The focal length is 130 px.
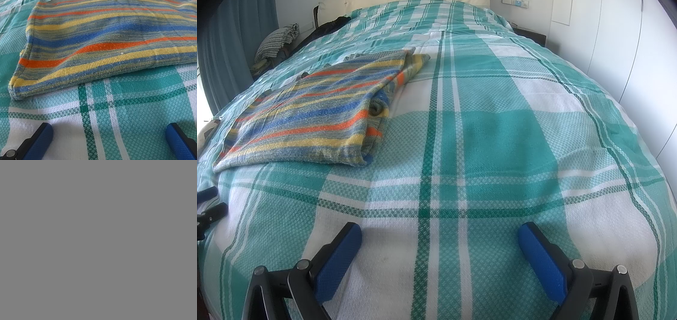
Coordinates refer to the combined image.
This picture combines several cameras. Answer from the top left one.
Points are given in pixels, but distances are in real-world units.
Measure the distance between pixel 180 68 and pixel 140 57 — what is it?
0.046m

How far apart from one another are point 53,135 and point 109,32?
0.113 meters

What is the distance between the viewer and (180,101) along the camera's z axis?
99mm

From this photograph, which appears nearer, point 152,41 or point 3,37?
point 152,41

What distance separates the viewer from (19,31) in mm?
186

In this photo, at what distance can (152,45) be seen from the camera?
12.6 cm

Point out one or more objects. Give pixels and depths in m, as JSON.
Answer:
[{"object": "sweater", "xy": [126, 33], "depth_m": 0.138}, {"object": "bed", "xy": [132, 107], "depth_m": 0.101}]

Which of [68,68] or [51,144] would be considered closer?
[51,144]

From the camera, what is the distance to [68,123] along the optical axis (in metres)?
0.098

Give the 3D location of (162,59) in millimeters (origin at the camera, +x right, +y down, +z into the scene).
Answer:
(60, -20, 117)

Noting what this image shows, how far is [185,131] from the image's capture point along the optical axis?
0.279 feet

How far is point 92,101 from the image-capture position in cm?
10.5

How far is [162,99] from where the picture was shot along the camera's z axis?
0.339ft

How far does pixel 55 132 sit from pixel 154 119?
0.078m

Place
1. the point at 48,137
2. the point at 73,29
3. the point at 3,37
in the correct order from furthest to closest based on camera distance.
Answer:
the point at 3,37
the point at 73,29
the point at 48,137

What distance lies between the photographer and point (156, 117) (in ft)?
0.316

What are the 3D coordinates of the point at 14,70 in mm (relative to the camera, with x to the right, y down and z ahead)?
(-97, -12, 134)

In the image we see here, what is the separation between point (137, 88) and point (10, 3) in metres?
0.555
